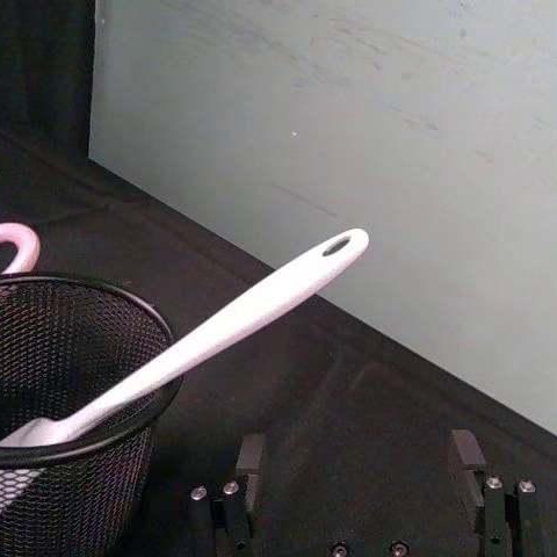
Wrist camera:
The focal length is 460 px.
Question: How much distance separates the camera from the white handle seen at (x=302, y=277)?
[a] 3.6 in
[b] 5.7 in
[c] 1.4 in
[d] 2.2 in
Answer: b

Question: Measure longest side of the white handle seen at (x=302, y=277).
[a] 3.6 in
[b] 5.1 in
[c] 2.6 in
Answer: b

